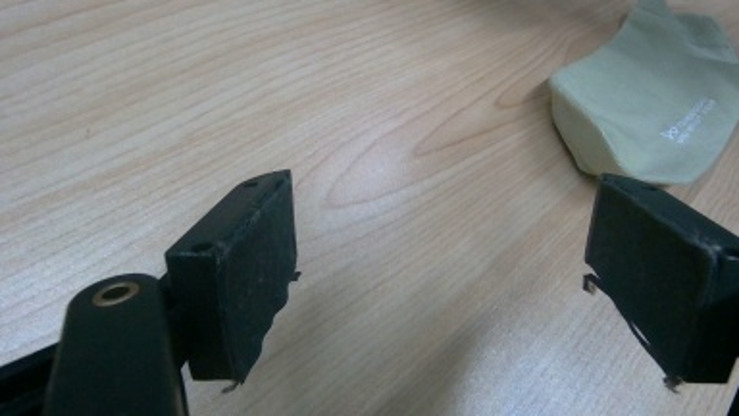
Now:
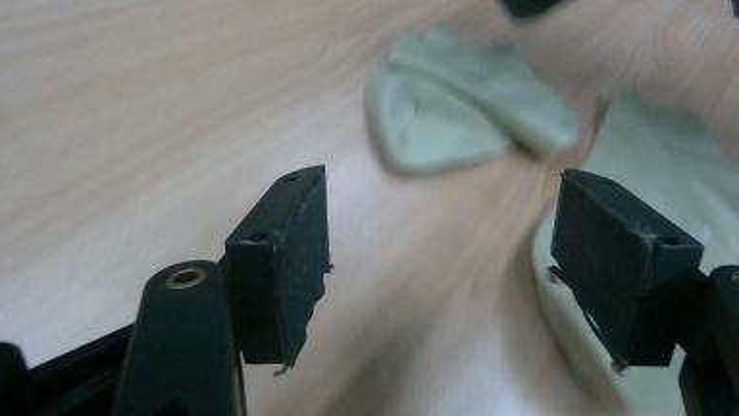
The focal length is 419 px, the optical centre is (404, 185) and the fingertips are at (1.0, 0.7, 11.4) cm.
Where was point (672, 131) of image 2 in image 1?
[690, 31]
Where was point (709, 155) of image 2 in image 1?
[724, 56]
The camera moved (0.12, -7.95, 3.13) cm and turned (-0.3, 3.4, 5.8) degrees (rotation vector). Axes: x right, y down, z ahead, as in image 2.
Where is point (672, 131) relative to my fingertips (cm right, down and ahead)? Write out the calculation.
Match in image 1: (690, 31)
Lens distortion: small
Corrected for the turn = (690, 31) rotated by (0.3, -3.4, -5.8) degrees = (639, 8)
Shift in y = 8 − 131 = -123 px
Pixels from centre = 8 − 185 = -177 px
Depth = (focal length × move down − pixels from centre × move ahead) / shift = (419 × (-7.95) − (-177) × 3.13) / (-123) = (-3331.05 − (-554.01)) / (-123) = -2777.04 / (-123) = 22.6 cm
Right of the camera = (x − centre x) × depth / focal length = (672 − 404) × 22.6 / 419 = 14.5 cm
Down from the camera = (y − centre y) × depth / focal length = (131 − 185) × 22.6 / 419 = -2.9 cm
Offset = (right, down, depth) − fingertips = (14.5, -2.9, 22.6) − (1.0, 0.7, 11.4) = (13.5, -3.6, 11.2) cm
Between the fingers? no
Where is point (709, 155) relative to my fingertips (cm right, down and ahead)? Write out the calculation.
Match in image 1: (724, 56)
Lens distortion: small
Corrected for the turn = (724, 56) rotated by (0.3, -3.4, -5.8) degrees = (673, 30)
Shift in y = 30 − 155 = -125 px
Pixels from centre = 30 − 185 = -155 px
Depth = (focal length × move down − pixels from centre × move ahead) / shift = (419 × (-7.95) − (-155) × 3.13) / (-125) = (-3331.05 − (-485.15)) / (-125) = -2845.9 / (-125) = 22.8 cm
Right of the camera ≈ 16.8 cm
Down from the camera ≈ -1.7 cm
Offset = (right, down, depth) − fingertips = (16.8, -1.7, 22.8) − (1.0, 0.7, 11.4) = (15.8, -2.4, 11.4) cm
Between the fingers? no
